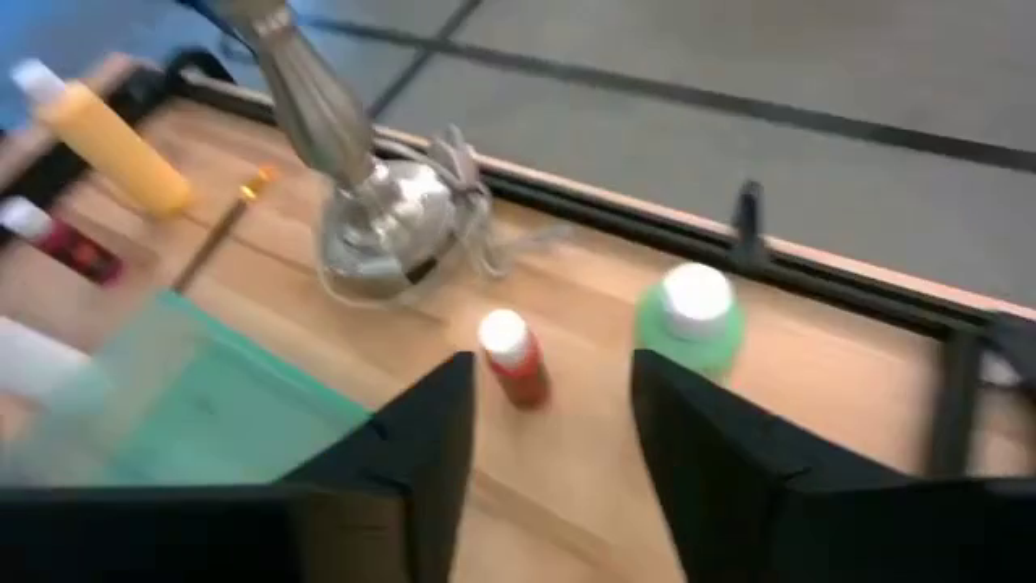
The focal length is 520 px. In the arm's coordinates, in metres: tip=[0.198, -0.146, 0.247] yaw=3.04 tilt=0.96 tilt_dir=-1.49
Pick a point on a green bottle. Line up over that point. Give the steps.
Green bottle: at (688, 310)
Spot straight below the gripper: (634, 542)
Gap right in the image ~ 0.039 m
Gap up in the image ~ 0.069 m
Image right, in the arm's axes = (cos(yaw), sin(yaw)) = (cos(3.04), sin(3.04)) = (-0.995, 0.101)
Image up, in the arm's axes = (-sin(yaw), cos(yaw)) = (-0.101, -0.995)
Move = gap right * image right + gap up * image up = 0.039 * (-0.995, 0.101) + 0.069 * (-0.101, -0.995) = (-0.046, -0.065) m
Target = tip + move = (0.198, -0.146) + (-0.046, -0.065) = (0.152, -0.211) m
Length of the move = sqrt((-0.046)**2 + (-0.065)**2) = 0.080 m
Already lined up (within 0.02 m)? 0.080 >= 0.02, so no
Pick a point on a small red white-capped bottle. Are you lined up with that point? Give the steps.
Small red white-capped bottle: at (509, 342)
Spot straight below the gripper: (634, 542)
Gap right in the image ~ -0.054 m
Gap up in the image ~ 0.092 m
Image right, in the arm's axes = (cos(yaw), sin(yaw)) = (cos(3.04), sin(3.04)) = (-0.995, 0.101)
Image up, in the arm's axes = (-sin(yaw), cos(yaw)) = (-0.101, -0.995)
Move = gap right * image right + gap up * image up = -0.054 * (-0.995, 0.101) + 0.092 * (-0.101, -0.995) = (0.044, -0.097) m
Target = tip + move = (0.198, -0.146) + (0.044, -0.097) = (0.242, -0.243) m
Length of the move = sqrt(0.044**2 + (-0.097)**2) = 0.107 m
Lined up (within 0.02 m)? 0.107 >= 0.02, so no
